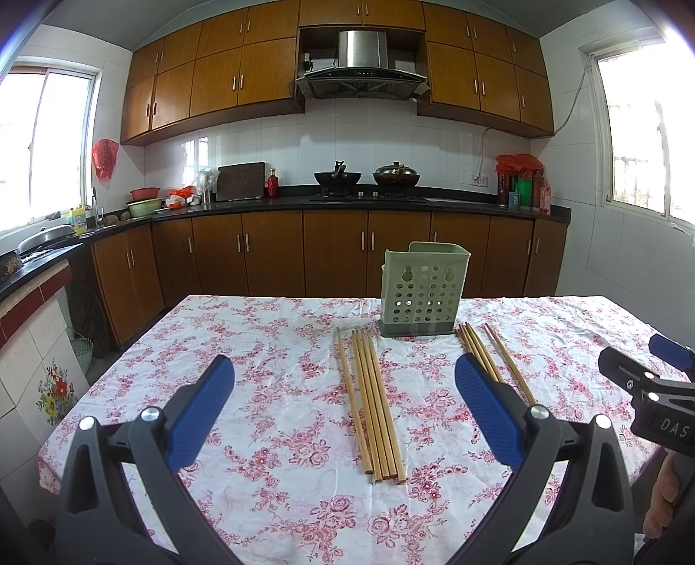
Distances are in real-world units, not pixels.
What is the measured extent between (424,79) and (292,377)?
175.3cm

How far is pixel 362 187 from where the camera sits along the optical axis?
1.816 m

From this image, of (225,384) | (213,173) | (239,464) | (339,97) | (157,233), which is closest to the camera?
(225,384)

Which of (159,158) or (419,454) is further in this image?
(159,158)

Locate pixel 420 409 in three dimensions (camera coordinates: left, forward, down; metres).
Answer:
(-0.082, 0.264, 0.139)

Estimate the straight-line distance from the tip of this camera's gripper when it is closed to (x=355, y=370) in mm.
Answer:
219

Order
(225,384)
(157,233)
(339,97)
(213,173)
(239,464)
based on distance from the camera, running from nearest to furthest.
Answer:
(225,384) < (239,464) < (157,233) < (339,97) < (213,173)

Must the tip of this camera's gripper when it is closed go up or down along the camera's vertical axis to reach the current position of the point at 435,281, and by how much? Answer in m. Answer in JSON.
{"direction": "up", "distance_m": 0.037}

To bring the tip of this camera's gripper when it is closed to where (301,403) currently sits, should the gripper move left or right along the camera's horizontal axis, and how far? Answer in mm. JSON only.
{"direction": "left", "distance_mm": 49}

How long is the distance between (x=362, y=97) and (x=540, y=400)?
6.791ft

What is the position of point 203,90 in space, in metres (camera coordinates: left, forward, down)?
(0.996, 1.296, -1.349)

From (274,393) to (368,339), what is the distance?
17.0cm

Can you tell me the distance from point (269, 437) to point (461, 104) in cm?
193.9

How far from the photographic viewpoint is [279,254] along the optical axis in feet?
4.986

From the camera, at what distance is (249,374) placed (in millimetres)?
314

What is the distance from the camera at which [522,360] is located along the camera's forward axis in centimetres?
32.7

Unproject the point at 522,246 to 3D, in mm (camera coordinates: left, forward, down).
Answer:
(-1168, 1482, -245)

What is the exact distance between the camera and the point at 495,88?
4.195 feet

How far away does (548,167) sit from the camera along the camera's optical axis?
5.038 feet

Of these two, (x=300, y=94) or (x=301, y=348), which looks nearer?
(x=301, y=348)

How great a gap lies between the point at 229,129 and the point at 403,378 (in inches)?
86.83

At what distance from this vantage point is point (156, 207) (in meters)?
1.718

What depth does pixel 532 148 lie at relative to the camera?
5.545ft

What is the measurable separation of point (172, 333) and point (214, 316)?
0.299ft

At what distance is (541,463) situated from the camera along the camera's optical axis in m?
0.044

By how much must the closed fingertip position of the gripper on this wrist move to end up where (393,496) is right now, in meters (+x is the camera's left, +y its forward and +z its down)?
(-0.039, 0.035, 0.141)
